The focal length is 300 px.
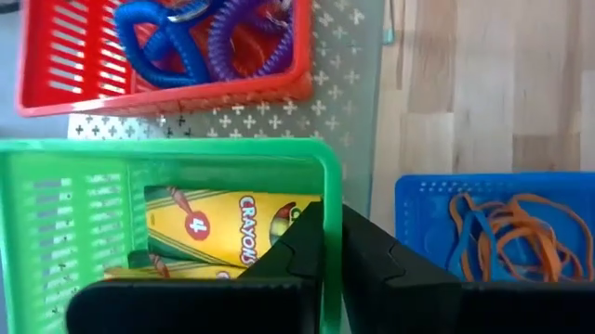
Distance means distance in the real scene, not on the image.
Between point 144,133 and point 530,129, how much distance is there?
28.6 cm

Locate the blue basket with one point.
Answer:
[417, 199]

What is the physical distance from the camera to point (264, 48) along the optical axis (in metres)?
0.159

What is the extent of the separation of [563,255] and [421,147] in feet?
0.421

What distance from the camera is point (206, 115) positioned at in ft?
0.579

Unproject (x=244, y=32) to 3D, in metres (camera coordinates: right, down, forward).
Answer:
(-0.029, -0.073, 0.159)

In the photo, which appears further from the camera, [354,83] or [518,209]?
[518,209]

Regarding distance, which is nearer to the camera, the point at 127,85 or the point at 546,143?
the point at 127,85

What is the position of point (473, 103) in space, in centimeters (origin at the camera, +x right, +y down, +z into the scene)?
(14.7, -5.6, 25.2)

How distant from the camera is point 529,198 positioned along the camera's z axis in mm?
224

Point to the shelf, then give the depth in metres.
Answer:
(354, 112), 0.148 metres

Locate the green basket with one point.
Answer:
(84, 199)

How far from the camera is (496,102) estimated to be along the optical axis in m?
0.246

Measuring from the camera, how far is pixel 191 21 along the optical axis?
14.8 cm

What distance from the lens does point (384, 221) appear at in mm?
268

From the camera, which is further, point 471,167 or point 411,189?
point 471,167

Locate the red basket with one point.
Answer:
[168, 94]

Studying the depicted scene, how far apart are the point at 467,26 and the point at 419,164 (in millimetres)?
127

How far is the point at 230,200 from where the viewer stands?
0.418 feet

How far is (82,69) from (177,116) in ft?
0.212

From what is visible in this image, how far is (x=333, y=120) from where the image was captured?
15.1 cm
